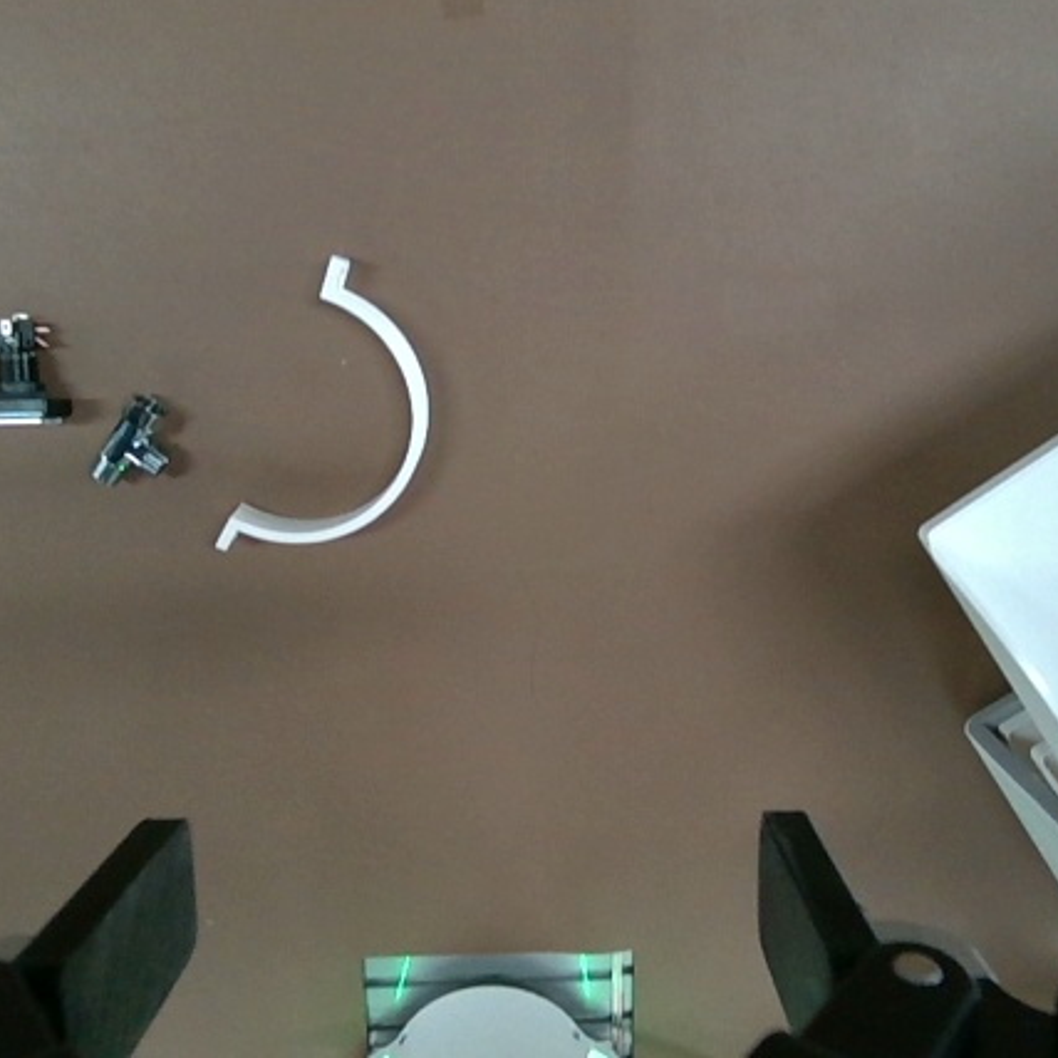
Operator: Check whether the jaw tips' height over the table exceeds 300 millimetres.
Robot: yes
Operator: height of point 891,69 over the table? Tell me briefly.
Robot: Its height is 0 millimetres.
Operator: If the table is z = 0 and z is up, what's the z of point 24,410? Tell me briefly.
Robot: Its height is 20 millimetres.
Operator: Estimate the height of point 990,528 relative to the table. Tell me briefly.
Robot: It's 142 millimetres up.
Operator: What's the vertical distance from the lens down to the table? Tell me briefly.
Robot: It's 586 millimetres up.
